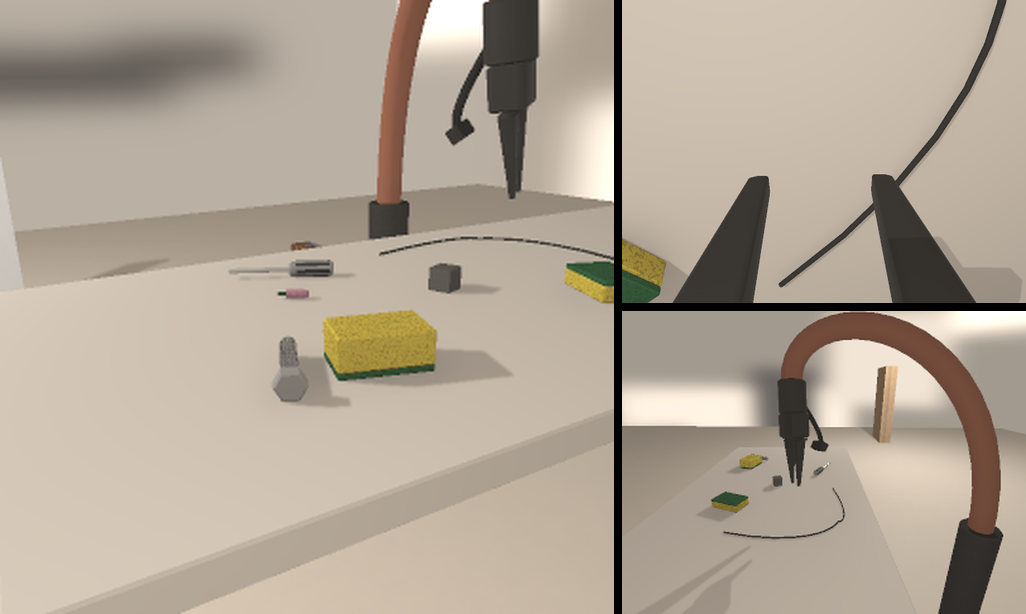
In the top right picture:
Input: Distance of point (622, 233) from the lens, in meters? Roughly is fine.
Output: 0.23 m
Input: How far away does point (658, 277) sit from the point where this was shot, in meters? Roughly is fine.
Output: 0.24 m
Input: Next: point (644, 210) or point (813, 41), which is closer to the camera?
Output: Point (813, 41)
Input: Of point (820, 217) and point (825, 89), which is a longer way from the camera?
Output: Point (820, 217)
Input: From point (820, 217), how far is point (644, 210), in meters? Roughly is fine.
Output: 0.12 m
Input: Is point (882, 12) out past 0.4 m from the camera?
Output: No
